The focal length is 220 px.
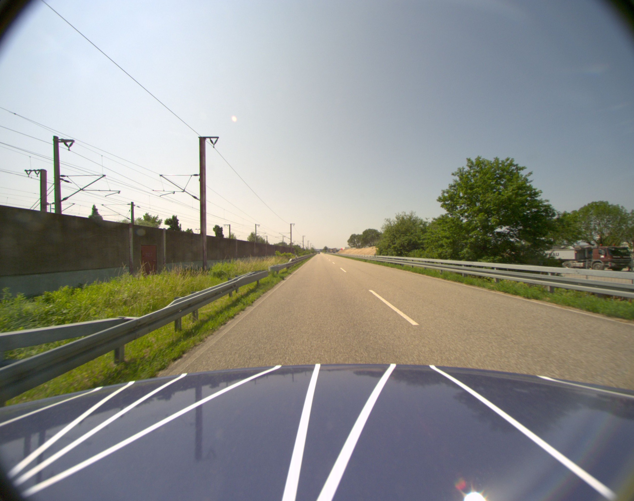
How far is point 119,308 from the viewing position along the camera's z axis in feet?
18.6

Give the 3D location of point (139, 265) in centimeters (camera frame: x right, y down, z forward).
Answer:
(-978, 69, 1216)

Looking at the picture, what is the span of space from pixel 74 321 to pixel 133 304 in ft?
3.71

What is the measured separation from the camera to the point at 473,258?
44.1 feet

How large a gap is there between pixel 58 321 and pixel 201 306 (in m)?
3.31

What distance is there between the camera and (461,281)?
31.4 ft

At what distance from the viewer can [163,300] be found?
23.0 feet

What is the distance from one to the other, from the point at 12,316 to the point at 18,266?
399 centimetres

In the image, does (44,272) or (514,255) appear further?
(514,255)

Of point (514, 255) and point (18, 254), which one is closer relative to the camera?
point (18, 254)

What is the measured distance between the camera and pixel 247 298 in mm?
8193

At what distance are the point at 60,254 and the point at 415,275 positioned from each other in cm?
1603

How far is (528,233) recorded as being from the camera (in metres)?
13.5

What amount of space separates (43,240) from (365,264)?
2054 centimetres

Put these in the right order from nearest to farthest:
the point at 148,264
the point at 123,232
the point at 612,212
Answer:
1. the point at 123,232
2. the point at 148,264
3. the point at 612,212

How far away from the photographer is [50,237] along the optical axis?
8156mm

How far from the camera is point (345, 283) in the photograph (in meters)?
10.5

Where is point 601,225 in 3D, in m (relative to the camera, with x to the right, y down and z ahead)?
(49.25, -4.77, 38.69)

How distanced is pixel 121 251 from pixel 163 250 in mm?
2915

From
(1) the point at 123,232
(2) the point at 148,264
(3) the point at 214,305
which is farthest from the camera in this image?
(2) the point at 148,264

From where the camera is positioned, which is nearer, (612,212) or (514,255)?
(514,255)

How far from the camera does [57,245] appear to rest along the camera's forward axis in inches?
331

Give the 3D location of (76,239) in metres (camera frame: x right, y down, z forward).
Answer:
(-9.83, -0.55, 9.04)
